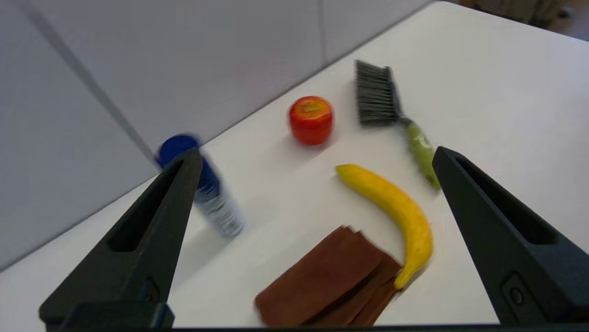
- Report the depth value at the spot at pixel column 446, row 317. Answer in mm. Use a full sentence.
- The spot at pixel column 446, row 317 has a depth from the camera of 335 mm.
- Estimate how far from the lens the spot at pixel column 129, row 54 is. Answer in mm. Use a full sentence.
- The spot at pixel column 129, row 54 is at a depth of 404 mm.
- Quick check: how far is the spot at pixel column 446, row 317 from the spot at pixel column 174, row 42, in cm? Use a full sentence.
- Measured point to point, the spot at pixel column 446, row 317 and the spot at pixel column 174, row 42 are 50.7 cm apart.
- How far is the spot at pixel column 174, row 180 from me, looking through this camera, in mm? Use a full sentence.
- The spot at pixel column 174, row 180 lies at roughly 97 mm from the camera.
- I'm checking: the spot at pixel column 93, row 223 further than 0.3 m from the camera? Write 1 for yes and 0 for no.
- 1
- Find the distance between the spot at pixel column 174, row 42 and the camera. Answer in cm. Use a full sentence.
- The spot at pixel column 174, row 42 lies at roughly 43.3 cm from the camera.
